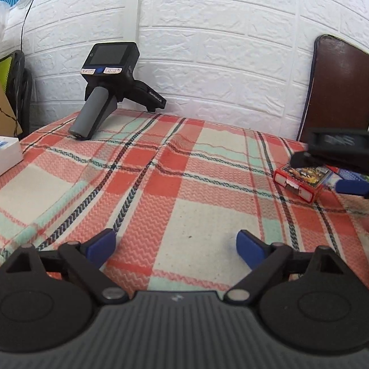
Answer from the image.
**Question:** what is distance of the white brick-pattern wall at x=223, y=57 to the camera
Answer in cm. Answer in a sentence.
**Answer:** The white brick-pattern wall at x=223, y=57 appears at a camera distance of 36.2 centimetres.

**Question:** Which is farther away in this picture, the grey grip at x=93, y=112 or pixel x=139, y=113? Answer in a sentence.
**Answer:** Of the grey grip at x=93, y=112 and pixel x=139, y=113, the one sitting further away is pixel x=139, y=113.

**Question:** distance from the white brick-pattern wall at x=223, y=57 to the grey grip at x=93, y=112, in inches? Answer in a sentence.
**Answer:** The estimated distance from the grey grip at x=93, y=112 to the white brick-pattern wall at x=223, y=57 is 10.7 inches.

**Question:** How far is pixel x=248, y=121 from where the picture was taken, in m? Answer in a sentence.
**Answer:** From where the picture was taken, pixel x=248, y=121 is about 0.423 metres away.

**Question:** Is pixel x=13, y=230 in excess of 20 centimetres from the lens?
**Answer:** Nope.

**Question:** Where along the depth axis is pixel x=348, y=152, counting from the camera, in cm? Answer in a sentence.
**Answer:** In camera coordinates, pixel x=348, y=152 has a depth of 11.5 centimetres.

